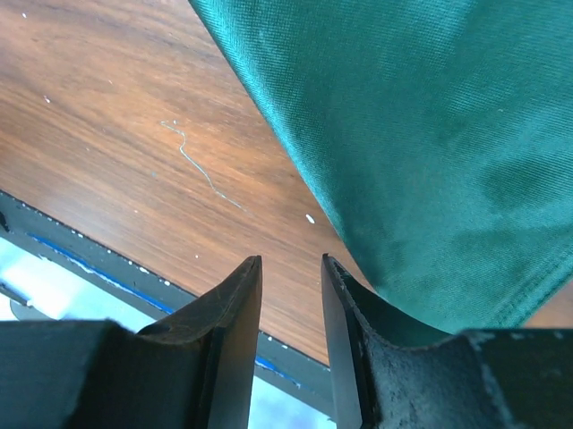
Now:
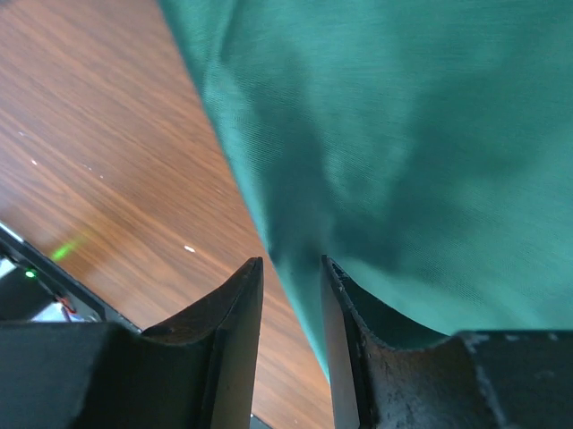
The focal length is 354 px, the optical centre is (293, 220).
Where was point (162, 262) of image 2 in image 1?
out of view
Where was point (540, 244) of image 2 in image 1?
out of view
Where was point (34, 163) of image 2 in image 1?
out of view
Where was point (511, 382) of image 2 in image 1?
on the gripper
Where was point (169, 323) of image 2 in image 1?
on the gripper
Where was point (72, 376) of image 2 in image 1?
on the gripper
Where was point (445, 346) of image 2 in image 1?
on the gripper
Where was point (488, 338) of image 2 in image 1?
on the gripper
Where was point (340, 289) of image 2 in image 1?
on the gripper
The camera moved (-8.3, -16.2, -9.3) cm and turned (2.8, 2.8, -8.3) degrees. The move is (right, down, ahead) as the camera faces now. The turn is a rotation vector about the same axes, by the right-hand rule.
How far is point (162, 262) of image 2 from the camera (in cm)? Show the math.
In image 1: out of view, so can't triangulate
Depth: about 25.9 cm
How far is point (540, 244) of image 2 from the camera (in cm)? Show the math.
In image 1: out of view, so can't triangulate
Depth: about 10.7 cm
